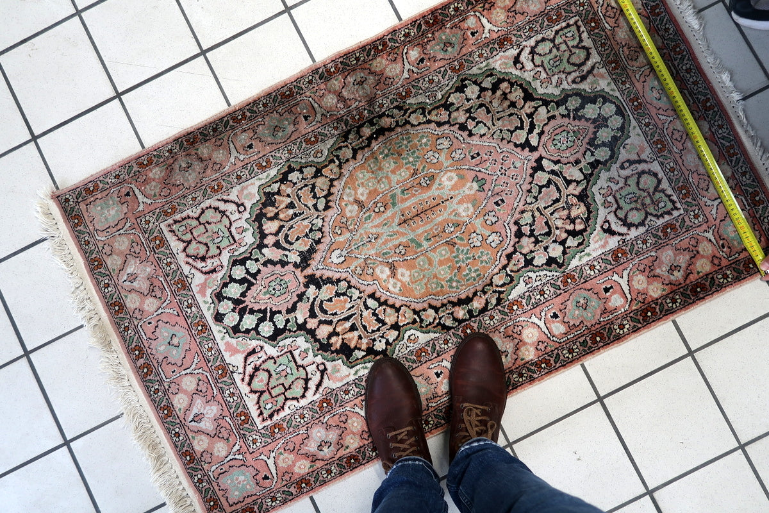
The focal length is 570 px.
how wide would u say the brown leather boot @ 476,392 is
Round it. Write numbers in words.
Eleven centimetres.
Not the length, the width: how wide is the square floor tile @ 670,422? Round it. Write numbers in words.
Twenty centimetres.
